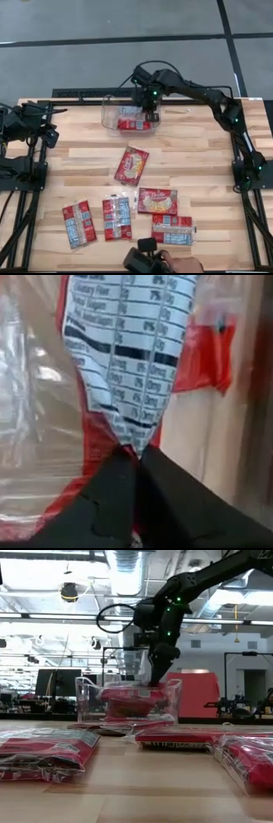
Does the camera see the white nutrition panel at [144, 288] from a shorter distance than point [266, 276]? Return a boolean.
true
Please tell me whether point [223, 509] or point [266, 502] is farther from the camera. Reply in plain English.
Point [266, 502] is the farther one.
Tell me how far into the scene point [238, 341] sits, measured from the camera. (Unit: inches) Reply in plain English.
Point [238, 341] sits about 8.3 inches away.
Which has more distance from the camera: point [163, 361] or point [190, 458]? Reply in plain English.
point [190, 458]
What's the range from the camera to point [236, 473] in inches? Reply in plain English.
8.5 inches, roughly.
What's the straight distance from point [266, 276] over to the white nutrition panel at [144, 288] in inches? Reply in plain English.
About 5.2 inches, straight-line.
